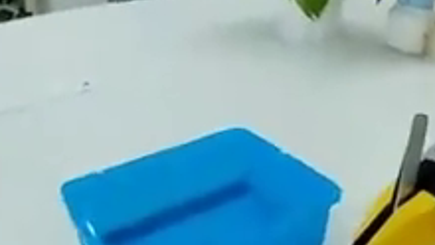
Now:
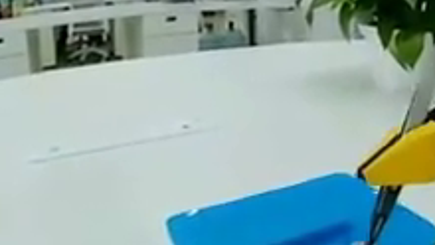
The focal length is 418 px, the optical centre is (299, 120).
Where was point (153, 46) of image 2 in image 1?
[61, 0]
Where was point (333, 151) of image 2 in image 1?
[232, 103]
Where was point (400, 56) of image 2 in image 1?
[306, 5]
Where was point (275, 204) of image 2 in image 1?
[172, 164]
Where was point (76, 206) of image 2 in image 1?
out of view
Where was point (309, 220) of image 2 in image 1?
[208, 178]
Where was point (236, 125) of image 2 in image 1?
[138, 80]
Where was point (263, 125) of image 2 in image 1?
[166, 79]
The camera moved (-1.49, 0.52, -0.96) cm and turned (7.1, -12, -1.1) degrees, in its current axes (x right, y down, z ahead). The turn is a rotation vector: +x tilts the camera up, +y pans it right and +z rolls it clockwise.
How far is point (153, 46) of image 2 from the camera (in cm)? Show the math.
In image 1: (61, 0)
Lens distortion: too large to triangulate
Depth by eye ≈ 263.7 cm
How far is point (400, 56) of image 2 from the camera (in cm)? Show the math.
In image 1: (306, 5)
Lens distortion: small
Corrected for the turn = (306, 5) rotated by (-7.1, 12, 1.1) degrees = (396, 58)
Disparity in x = 396 - 400 = -4 px, too small to triangulate
Depth by eye ≈ 75.3 cm
